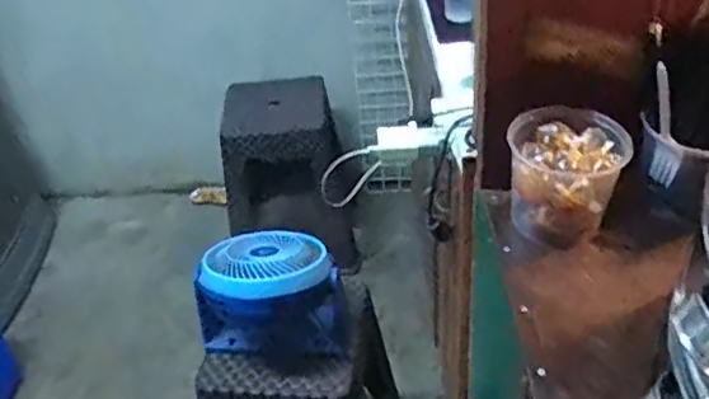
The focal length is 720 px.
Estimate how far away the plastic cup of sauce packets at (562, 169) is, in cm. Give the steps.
Edge pixels: (564, 105), (564, 248)
True size ≈ 14.5 cm
Size in pixels = 248 - 105 = 143 px
Depth = focal length · true size / size in pixels = 720 · 14.5 / 143 = 73.0 cm
